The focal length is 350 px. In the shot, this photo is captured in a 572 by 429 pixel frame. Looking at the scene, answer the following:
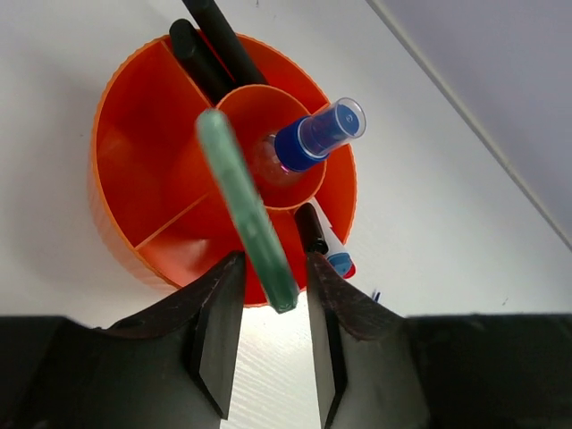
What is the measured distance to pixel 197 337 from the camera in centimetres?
7.9

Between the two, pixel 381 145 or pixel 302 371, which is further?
pixel 381 145

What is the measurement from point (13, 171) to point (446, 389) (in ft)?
0.819

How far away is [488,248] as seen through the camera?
45.8cm

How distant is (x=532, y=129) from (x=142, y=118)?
53.0cm

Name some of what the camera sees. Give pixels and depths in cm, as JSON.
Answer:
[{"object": "orange cup", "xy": [134, 170], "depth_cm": 23.5}, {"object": "blue-capped bottle", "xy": [313, 138], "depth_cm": 14.7}, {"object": "green marker", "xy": [234, 183], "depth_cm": 11.9}]

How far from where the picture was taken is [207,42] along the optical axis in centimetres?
17.3

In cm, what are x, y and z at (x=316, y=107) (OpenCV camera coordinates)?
(1.8, -7.0, 21.7)

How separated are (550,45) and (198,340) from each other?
1.723ft

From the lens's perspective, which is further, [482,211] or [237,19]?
[482,211]

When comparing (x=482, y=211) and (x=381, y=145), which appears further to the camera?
(x=482, y=211)

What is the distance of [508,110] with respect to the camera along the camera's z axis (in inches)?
19.47

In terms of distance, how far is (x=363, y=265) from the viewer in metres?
0.335

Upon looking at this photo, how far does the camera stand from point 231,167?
11.9 centimetres

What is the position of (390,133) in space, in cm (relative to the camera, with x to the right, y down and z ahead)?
(11.4, -9.7, 39.2)

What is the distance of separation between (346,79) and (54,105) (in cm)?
26.9

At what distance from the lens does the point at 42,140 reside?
213mm

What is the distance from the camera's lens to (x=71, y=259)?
21.0 centimetres
